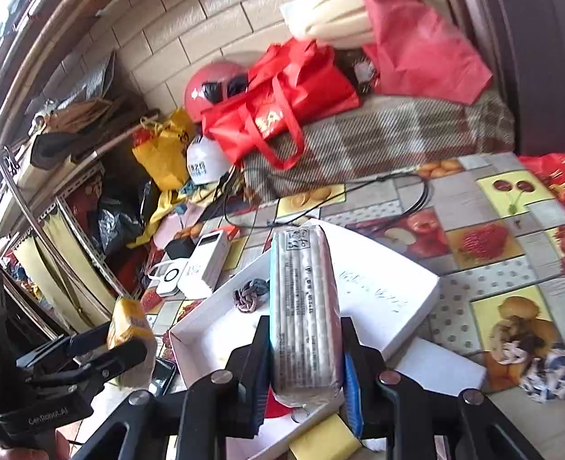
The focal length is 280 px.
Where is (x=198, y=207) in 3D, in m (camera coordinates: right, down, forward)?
(-0.278, -0.078, 0.903)

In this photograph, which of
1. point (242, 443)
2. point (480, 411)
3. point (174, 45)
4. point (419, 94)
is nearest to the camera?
point (480, 411)

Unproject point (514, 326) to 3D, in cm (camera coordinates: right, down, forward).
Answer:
(23.6, 9.4, 19.9)

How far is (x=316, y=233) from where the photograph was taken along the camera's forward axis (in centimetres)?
13.2

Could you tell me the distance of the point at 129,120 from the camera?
0.88m

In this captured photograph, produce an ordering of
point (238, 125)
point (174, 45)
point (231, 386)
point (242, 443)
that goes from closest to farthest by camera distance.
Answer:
point (231, 386)
point (242, 443)
point (238, 125)
point (174, 45)

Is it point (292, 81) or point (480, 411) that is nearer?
point (480, 411)

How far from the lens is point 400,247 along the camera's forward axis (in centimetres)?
38.7

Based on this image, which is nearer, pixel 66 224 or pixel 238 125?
pixel 238 125

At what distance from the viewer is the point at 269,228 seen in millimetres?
582

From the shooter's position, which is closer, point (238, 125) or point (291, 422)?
point (291, 422)

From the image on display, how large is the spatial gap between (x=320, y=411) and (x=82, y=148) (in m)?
0.91

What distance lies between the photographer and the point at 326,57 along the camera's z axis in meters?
0.60

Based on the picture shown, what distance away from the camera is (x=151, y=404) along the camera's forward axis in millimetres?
61

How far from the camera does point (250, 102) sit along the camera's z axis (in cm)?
66.2

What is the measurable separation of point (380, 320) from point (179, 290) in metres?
0.40

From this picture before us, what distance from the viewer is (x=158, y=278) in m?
0.58

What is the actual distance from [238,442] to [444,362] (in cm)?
23.8

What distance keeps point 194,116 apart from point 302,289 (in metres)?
0.85

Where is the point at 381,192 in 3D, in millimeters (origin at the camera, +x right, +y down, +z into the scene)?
(194, -77, 522)

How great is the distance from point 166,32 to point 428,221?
110.4cm

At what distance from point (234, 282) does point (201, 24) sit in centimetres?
94.4

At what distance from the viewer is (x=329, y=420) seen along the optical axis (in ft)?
0.69
